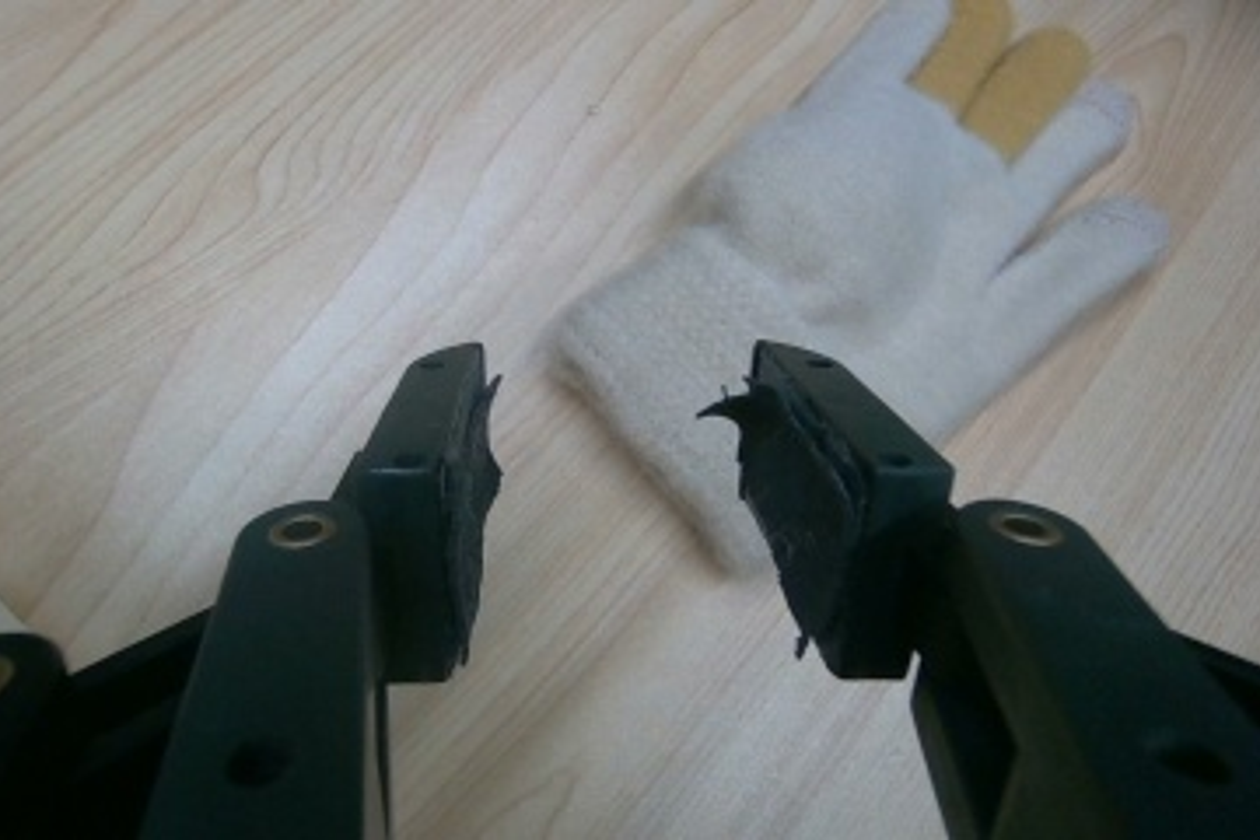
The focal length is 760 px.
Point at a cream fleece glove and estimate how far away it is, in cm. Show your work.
Position in the image: (862, 253)
Opposite edges: (754, 129), (985, 401)
Apparent span = √((985 − 754)² + (401 − 129)²) = 357 px
Physical span ≈ 8.8 cm
Depth = focal length × physical span ÷ apparent span = 760 × 8.8 ÷ 357 = 18.7 cm
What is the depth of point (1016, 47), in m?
0.228
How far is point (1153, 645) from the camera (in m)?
0.059
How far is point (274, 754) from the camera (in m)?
0.052
